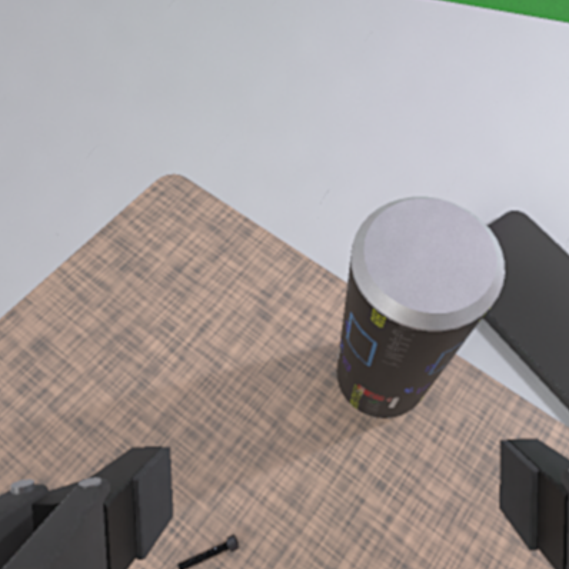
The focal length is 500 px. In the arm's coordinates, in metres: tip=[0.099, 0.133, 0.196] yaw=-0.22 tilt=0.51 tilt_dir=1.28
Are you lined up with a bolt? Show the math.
Bolt: pixel (209, 553)
Spot straight below the gripper: (326, 506)
Offset right in the picture ≈ -0.058 m
Offset up in the picture ≈ -0.021 m
Picture right, in the arm's axes = (cos(yaw), sin(yaw)) = (cos(-0.22), sin(-0.22)) = (0.976, -0.218)
Picture up, in the arm's axes = (-sin(yaw), cos(yaw)) = (0.218, 0.976)
Move = offset right × picture right + offset up × picture up = -0.058 × (0.976, -0.218) + (-0.021) × (0.218, 0.976) = (-0.061, -0.008) m
New position = tip + move = (0.099, 0.133) + (-0.061, -0.008) = (0.038, 0.125) m
Length of the move = √((-0.061)² + (-0.008)²) = 0.062 m
Lined up (within 0.02 m)? 0.062 ≥ 0.02, so no
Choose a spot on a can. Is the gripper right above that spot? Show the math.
Can: pixel (412, 300)
Spot straight below the gripper: (326, 506)
Offset right in the picture ≈ 0.025 m
Offset up in the picture ≈ 0.053 m
Picture right, in the arm's axes = (cos(yaw), sin(yaw)) = (cos(-0.22), sin(-0.22)) = (0.976, -0.218)
Picture up, in the arm's axes = (-sin(yaw), cos(yaw)) = (0.218, 0.976)
Move = offset right × picture right + offset up × picture up = 0.025 × (0.976, -0.218) + 0.053 × (0.218, 0.976) = (0.036, 0.046) m
New position = tip + move = (0.099, 0.133) + (0.036, 0.046) = (0.135, 0.179) m
Length of the move = √(0.036² + 0.046²) = 0.058 m
Lined up (within 0.02 m)? 0.058 ≥ 0.02, so no
